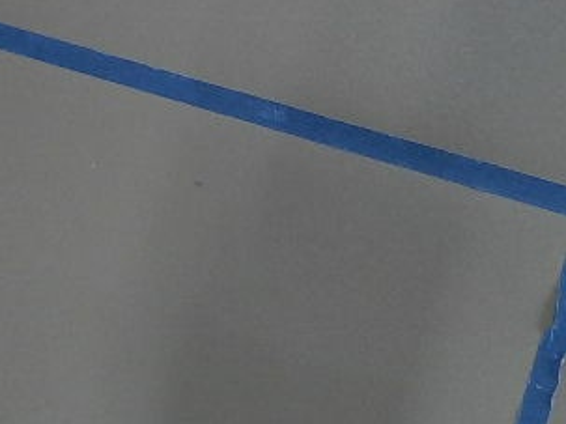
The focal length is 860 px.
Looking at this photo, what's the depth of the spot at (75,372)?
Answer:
32.9 cm
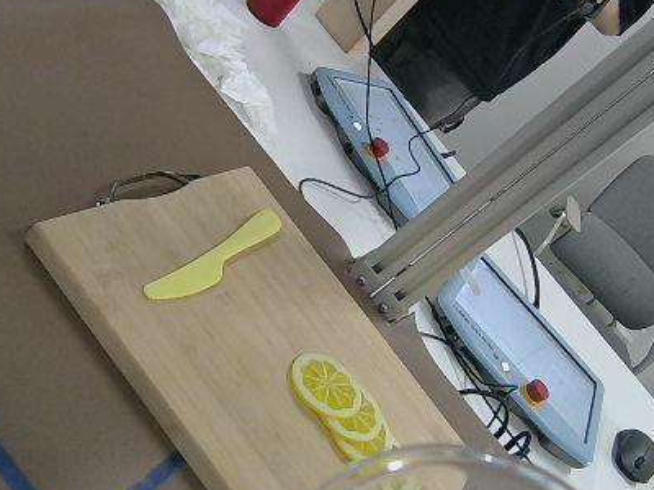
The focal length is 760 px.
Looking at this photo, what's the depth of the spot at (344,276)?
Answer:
68.9 cm
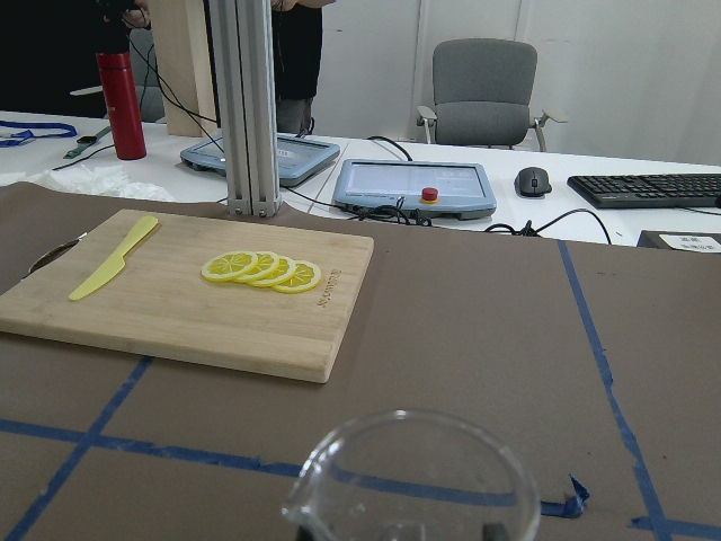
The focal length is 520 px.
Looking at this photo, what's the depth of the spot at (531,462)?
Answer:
37.4 cm
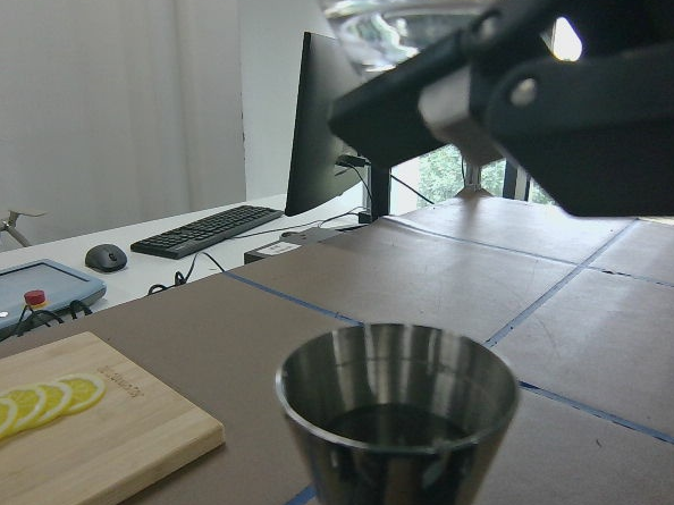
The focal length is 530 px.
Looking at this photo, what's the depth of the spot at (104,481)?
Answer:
35.4 cm
